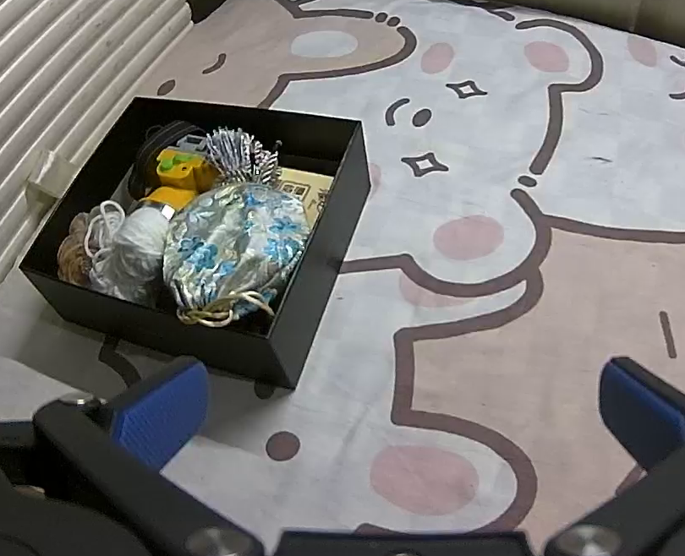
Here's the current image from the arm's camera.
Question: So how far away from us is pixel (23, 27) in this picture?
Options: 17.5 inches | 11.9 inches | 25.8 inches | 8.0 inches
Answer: 17.5 inches

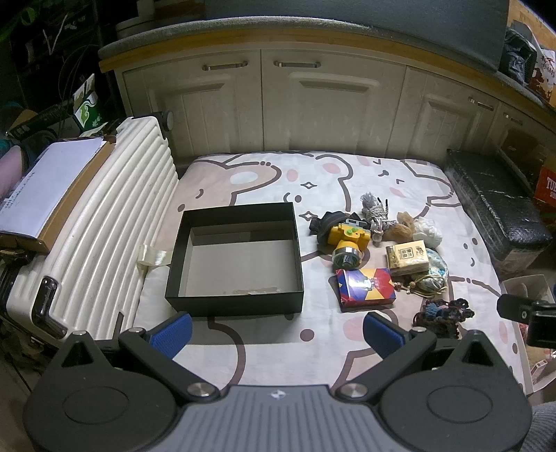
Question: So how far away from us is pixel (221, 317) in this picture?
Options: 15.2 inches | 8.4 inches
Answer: 15.2 inches

